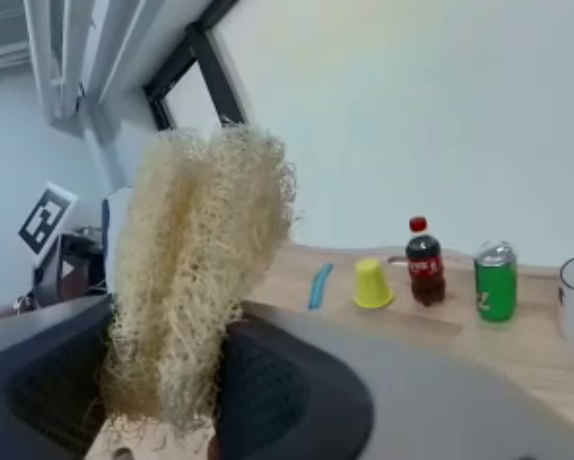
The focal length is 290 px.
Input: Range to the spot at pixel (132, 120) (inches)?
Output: 76.6 inches.
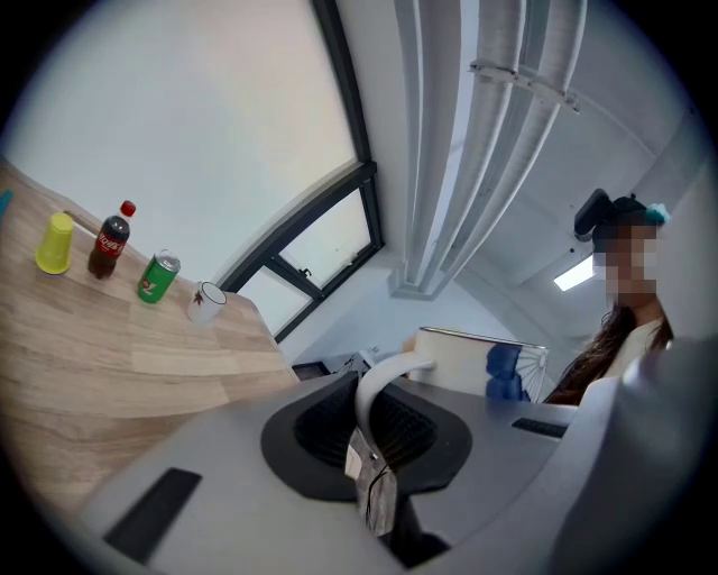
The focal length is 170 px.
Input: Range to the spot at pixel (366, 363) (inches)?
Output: 75.5 inches.
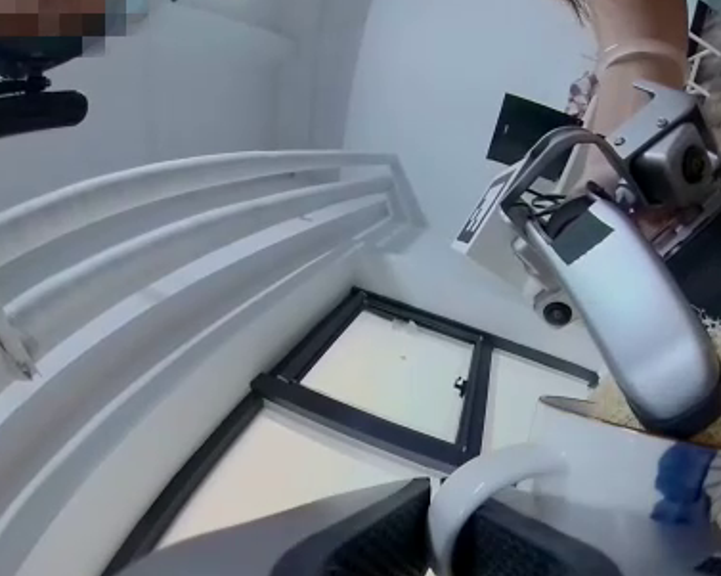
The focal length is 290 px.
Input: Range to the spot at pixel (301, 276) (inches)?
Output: 55.1 inches.
